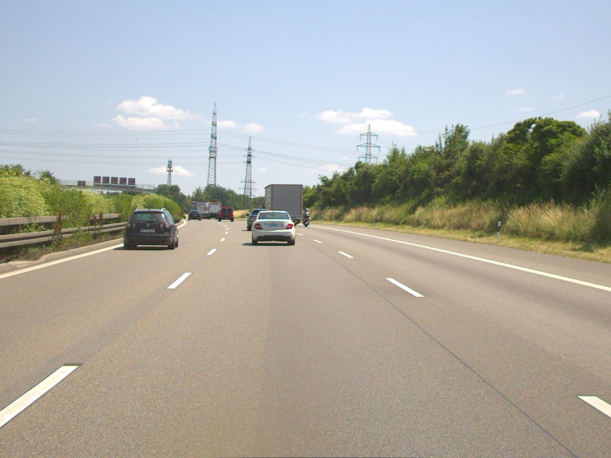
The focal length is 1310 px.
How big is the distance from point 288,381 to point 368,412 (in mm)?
1922

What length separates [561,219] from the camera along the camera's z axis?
61003 millimetres

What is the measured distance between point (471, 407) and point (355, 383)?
1.58 m

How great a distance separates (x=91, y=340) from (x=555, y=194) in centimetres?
6230

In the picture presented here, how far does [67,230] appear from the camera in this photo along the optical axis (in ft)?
130

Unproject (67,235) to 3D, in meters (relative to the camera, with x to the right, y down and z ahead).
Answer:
(-7.19, 0.19, 39.48)

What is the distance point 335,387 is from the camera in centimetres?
1136

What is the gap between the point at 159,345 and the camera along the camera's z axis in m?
14.5

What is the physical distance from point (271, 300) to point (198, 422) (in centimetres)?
1220

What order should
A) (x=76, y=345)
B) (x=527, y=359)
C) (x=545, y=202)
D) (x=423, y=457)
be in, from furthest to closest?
(x=545, y=202) > (x=76, y=345) > (x=527, y=359) > (x=423, y=457)

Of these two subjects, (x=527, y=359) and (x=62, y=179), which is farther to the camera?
(x=62, y=179)

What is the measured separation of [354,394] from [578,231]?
48.7 m

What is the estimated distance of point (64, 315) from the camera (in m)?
18.1

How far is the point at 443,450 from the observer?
830 cm

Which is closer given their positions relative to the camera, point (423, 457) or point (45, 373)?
point (423, 457)

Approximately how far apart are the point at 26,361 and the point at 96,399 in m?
2.66

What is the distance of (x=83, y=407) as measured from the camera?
998 cm

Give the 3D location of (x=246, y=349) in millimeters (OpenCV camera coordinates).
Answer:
(-641, 1288, 14136)

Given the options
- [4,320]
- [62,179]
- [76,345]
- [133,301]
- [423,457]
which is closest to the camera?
[423,457]

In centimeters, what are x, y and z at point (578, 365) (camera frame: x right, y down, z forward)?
(271, 134, 1300)

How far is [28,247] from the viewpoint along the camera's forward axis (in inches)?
1440

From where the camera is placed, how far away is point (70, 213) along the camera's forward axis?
42871 millimetres

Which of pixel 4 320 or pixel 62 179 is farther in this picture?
pixel 62 179
